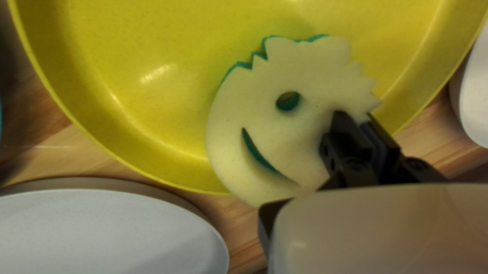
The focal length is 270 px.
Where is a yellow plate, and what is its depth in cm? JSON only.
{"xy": [133, 58], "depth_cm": 15.3}
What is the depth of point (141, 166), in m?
0.176
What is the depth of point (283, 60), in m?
0.139
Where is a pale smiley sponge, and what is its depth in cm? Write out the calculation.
Location: (268, 89)
Endpoints: (231, 192), (338, 37)
Span in pixels = √((338 − 231)² + (192 − 37)²) = 188 px
Real span ≈ 10.4 cm
Distance = focal length × real span ÷ span in pixels = 270 × 10.4 ÷ 188 = 14.9 cm
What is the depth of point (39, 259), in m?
0.236
